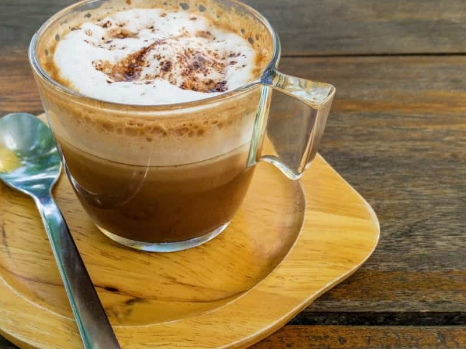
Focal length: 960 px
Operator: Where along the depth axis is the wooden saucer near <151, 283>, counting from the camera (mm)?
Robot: 334
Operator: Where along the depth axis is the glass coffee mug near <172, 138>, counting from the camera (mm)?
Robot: 313
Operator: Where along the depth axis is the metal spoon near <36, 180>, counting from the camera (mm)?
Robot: 375
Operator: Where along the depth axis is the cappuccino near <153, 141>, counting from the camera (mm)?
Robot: 313
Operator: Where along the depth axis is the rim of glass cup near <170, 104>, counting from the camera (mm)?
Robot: 305
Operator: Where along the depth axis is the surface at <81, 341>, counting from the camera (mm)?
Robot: 299
